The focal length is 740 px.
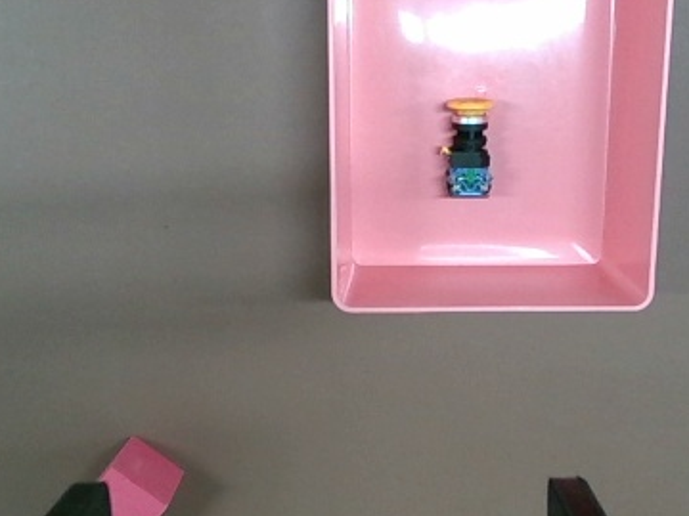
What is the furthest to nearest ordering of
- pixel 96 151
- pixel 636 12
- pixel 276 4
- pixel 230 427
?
pixel 230 427 > pixel 96 151 > pixel 276 4 > pixel 636 12

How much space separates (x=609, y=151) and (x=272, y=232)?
0.961 feet

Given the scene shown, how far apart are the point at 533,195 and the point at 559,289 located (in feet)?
0.291

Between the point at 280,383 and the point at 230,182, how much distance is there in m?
0.187

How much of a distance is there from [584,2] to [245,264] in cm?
35.9

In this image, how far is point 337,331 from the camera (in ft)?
2.178

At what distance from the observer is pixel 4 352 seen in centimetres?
68.8

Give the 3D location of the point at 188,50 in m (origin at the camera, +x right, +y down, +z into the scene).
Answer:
(-0.129, -0.172, 0.611)

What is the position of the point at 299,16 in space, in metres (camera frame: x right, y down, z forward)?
(-0.037, -0.198, 0.599)

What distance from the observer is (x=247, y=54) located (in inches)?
23.96

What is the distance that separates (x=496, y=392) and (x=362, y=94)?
29.1 centimetres

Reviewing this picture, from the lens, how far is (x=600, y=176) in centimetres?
61.4

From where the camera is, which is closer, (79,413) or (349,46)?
(349,46)

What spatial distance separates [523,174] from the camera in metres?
0.618

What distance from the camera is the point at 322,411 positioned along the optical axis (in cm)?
68.4

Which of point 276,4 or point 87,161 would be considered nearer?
point 276,4

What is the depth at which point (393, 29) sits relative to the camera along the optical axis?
0.596 metres

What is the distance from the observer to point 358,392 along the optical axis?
0.677 meters

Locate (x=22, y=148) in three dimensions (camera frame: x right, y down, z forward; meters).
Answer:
(-0.275, -0.095, 0.640)

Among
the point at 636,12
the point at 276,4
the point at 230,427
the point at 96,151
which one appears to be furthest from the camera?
the point at 230,427

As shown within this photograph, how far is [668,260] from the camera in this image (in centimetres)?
62.9

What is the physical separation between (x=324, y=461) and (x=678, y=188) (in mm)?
399
